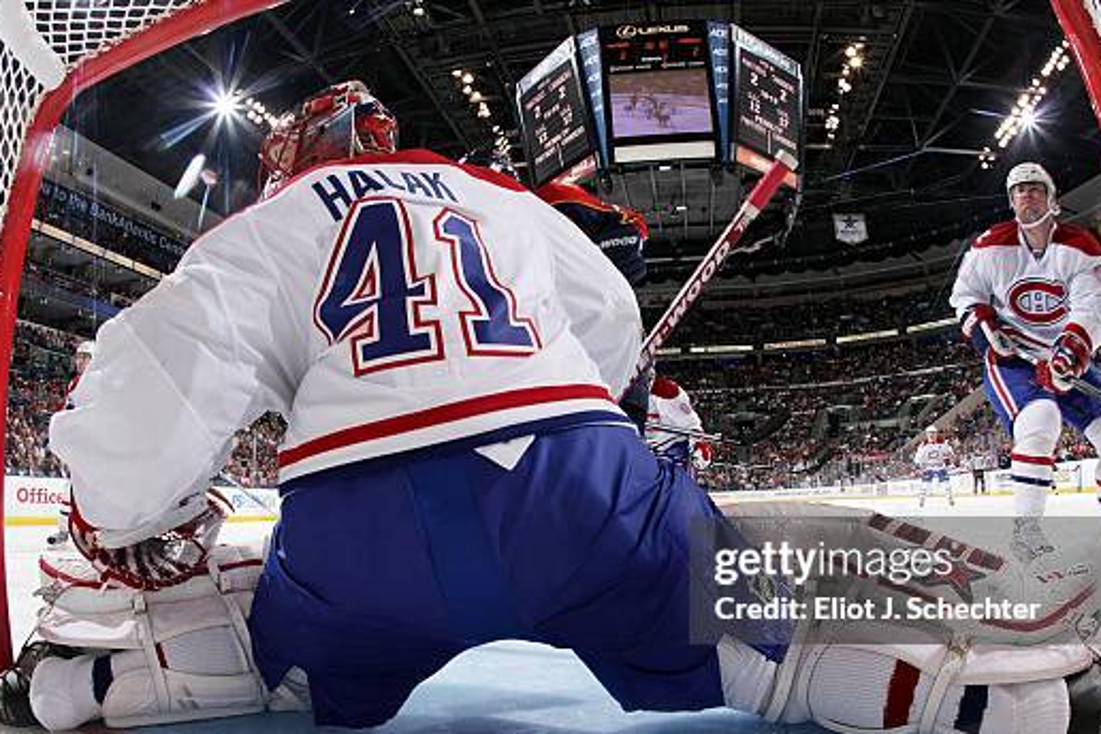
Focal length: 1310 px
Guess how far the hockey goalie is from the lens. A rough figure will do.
approx. 1.8 metres
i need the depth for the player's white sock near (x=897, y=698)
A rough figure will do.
approx. 1.8 metres
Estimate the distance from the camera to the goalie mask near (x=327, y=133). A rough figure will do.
approx. 2.1 metres
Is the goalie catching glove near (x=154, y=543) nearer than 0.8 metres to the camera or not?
no
